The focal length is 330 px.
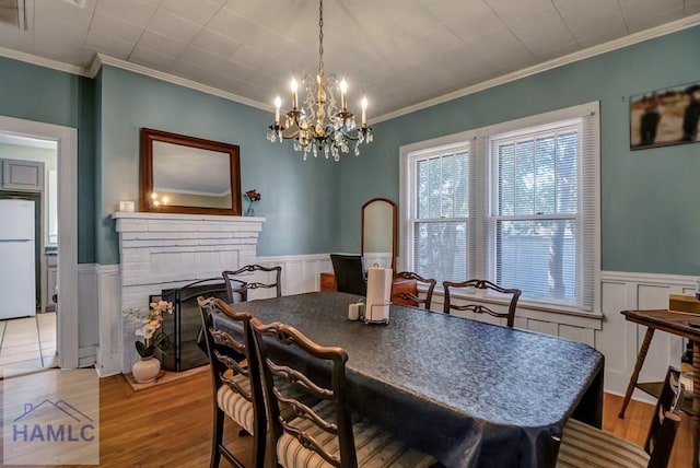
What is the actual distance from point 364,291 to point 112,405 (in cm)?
205

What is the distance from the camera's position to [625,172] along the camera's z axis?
103 inches

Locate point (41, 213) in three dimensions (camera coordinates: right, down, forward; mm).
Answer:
(-4874, -319, 5262)

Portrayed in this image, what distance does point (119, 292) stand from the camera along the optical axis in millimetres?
3002

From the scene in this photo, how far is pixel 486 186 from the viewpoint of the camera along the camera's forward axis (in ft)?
11.1

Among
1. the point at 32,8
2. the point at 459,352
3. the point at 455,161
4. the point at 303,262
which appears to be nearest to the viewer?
the point at 459,352

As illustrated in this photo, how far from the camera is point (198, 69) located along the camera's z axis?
124 inches

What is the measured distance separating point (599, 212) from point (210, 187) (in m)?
3.63

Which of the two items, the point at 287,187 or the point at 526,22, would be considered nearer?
the point at 526,22

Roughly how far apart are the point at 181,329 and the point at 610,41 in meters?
4.39

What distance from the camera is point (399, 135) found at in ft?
13.5

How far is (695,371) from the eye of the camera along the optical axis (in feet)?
5.69

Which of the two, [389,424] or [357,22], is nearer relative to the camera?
[389,424]

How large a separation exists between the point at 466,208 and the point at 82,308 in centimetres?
390

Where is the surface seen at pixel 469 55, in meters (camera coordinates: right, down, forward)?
(1.02, -1.53, 2.85)

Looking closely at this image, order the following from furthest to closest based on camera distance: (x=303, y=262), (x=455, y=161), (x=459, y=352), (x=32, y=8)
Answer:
(x=303, y=262) → (x=455, y=161) → (x=32, y=8) → (x=459, y=352)

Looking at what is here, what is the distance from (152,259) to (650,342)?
157 inches

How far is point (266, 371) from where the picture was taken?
1.21 metres

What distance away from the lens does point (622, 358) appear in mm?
2625

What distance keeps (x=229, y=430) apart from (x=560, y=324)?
2.76 m

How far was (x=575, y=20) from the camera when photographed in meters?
2.37

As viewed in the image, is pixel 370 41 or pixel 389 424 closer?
pixel 389 424

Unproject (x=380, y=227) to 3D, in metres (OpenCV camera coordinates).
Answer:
(0.39, -0.08, 4.31)
